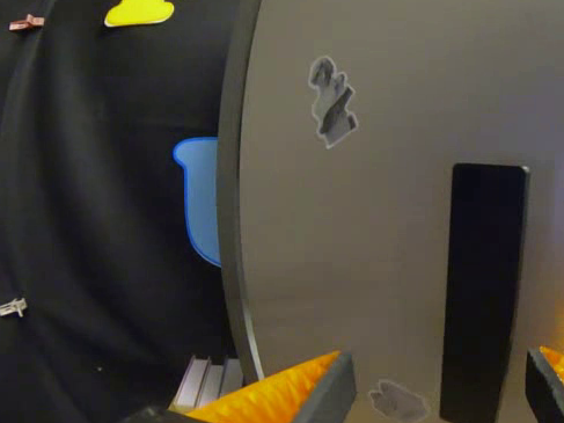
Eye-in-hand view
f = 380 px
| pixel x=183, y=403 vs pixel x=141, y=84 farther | pixel x=141, y=84 |
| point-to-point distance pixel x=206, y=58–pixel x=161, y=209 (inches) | 15.1 |
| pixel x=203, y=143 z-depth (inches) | 31.9 |
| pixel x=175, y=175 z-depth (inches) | 32.2 |
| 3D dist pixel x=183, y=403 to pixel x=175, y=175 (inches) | 20.7 |
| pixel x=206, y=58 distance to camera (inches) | 30.5 |
